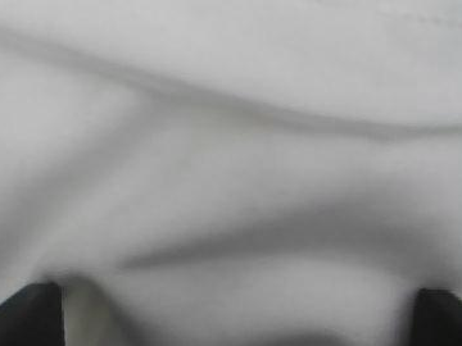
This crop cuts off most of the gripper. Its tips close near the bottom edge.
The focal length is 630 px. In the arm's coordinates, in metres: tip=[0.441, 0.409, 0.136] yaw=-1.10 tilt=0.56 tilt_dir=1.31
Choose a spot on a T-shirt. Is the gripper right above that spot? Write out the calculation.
T-shirt: at (208, 144)
Spot straight below the gripper: (237, 331)
Gap right in the image ≈ -0.005 m
Gap up in the image ≈ 0.036 m
Image right, in the arm's axes = (cos(yaw), sin(yaw)) = (cos(-1.10), sin(-1.10)) = (0.454, -0.891)
Image up, in the arm's axes = (-sin(yaw), cos(yaw)) = (0.891, 0.454)
Move = gap right × image right + gap up × image up = -0.005 × (0.454, -0.891) + 0.036 × (0.891, 0.454) = (0.030, 0.021) m
New position = tip + move = (0.441, 0.409) + (0.030, 0.021) = (0.471, 0.430) m
Distance to move = √(0.030² + 0.021²) = 0.037 m
Lined up (within 0.02 m)? 0.037 ≥ 0.02, so no
